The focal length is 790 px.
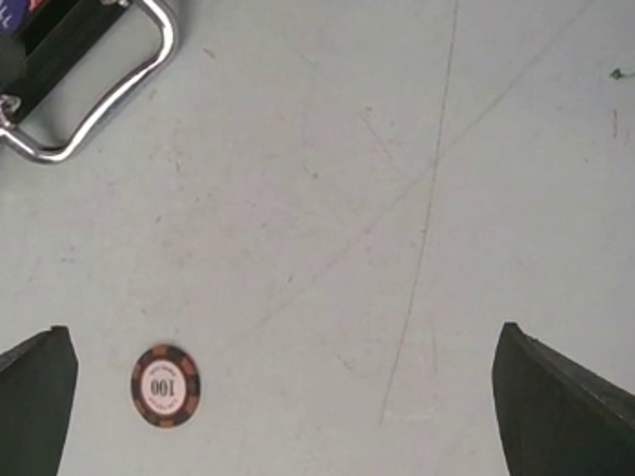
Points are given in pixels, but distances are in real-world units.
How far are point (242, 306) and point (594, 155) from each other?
0.17m

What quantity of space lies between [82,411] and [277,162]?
169mm

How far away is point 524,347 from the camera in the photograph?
13.2 centimetres

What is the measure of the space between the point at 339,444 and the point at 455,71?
6.53 inches

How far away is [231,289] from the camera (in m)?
0.37

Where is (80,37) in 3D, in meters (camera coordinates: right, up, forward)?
(-0.118, 0.100, 0.388)

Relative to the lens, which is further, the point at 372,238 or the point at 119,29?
the point at 119,29

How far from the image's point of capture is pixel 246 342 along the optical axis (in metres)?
0.36

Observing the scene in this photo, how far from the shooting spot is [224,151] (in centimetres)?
37.2

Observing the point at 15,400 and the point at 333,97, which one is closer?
the point at 15,400

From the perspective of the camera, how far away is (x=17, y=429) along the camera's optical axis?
0.11 meters

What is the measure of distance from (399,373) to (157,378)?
0.12 m

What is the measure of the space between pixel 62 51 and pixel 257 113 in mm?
110

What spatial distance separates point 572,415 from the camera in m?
0.11

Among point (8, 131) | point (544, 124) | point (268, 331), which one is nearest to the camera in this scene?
point (544, 124)

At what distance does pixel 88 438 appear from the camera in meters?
0.40

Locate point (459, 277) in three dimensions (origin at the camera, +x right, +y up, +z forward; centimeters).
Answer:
(5.7, -1.6, 32.2)

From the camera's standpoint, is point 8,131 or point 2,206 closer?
point 8,131

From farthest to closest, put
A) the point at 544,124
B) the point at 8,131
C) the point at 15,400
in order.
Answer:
the point at 8,131, the point at 544,124, the point at 15,400

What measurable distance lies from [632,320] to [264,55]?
0.20m

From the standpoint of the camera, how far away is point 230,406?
0.36 metres

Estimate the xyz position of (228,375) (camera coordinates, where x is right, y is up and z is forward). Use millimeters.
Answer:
(-42, -65, 366)

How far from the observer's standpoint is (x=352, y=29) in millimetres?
347
